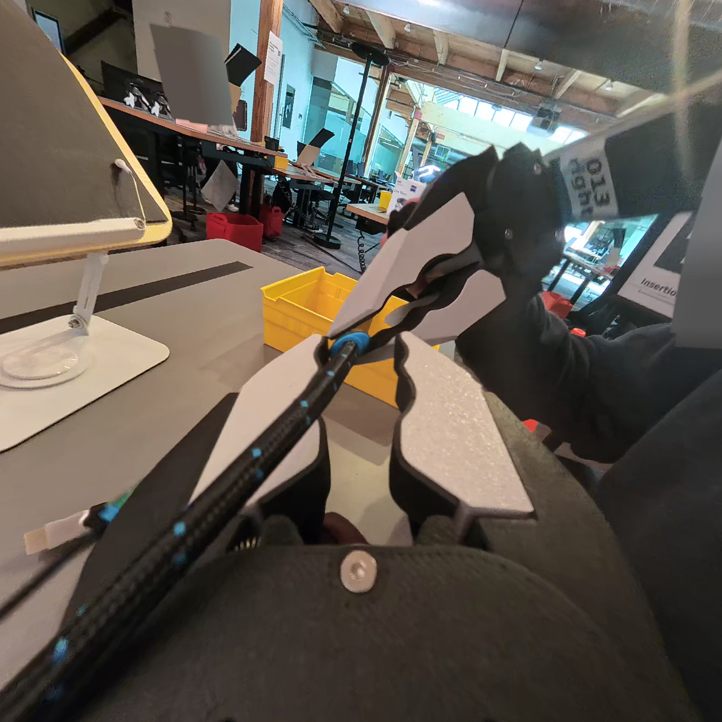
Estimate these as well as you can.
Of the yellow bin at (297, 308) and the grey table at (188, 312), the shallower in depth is the yellow bin.
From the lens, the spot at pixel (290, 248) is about 342.8 cm away.
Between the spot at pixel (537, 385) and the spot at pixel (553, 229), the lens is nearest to the spot at pixel (553, 229).
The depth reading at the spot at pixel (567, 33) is 294.2 cm.
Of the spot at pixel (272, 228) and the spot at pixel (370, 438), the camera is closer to the spot at pixel (370, 438).
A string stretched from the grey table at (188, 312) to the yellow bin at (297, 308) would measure 23.0 cm.
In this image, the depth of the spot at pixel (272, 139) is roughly 265.9 cm.
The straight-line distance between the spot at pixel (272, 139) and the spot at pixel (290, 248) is 102.2 cm.
